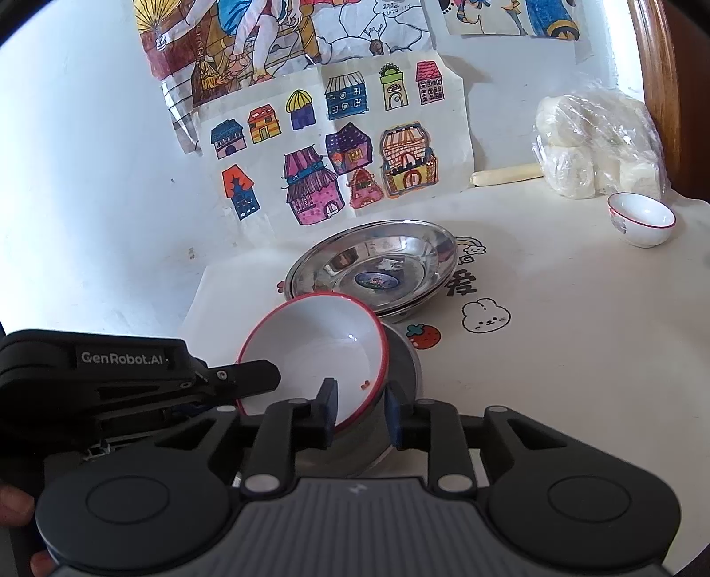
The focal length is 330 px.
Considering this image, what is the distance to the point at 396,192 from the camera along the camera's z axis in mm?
459

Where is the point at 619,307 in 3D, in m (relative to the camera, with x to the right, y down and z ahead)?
(0.223, 0.000, 0.216)

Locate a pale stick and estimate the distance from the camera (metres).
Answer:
[506,175], 0.429 metres

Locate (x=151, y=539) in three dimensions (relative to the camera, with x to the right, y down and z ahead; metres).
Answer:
(-0.033, 0.036, 0.034)

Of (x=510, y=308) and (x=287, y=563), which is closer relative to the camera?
(x=287, y=563)

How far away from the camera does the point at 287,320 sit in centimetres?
17.6

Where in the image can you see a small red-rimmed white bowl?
(641,218)

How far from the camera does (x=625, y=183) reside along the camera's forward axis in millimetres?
295

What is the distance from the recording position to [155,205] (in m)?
0.42

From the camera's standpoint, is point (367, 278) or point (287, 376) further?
point (367, 278)

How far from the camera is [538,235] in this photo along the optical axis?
1.069 feet

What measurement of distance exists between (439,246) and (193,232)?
0.37 meters

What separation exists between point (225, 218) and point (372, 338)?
0.39 meters

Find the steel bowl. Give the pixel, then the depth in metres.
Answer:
(406, 359), 0.167 metres

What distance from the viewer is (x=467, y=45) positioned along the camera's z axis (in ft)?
1.09

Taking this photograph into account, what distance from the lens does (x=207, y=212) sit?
1.456ft

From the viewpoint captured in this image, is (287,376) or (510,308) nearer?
(287,376)

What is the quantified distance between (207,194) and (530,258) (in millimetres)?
433

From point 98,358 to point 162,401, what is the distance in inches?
1.39

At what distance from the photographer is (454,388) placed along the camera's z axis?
21.3 centimetres
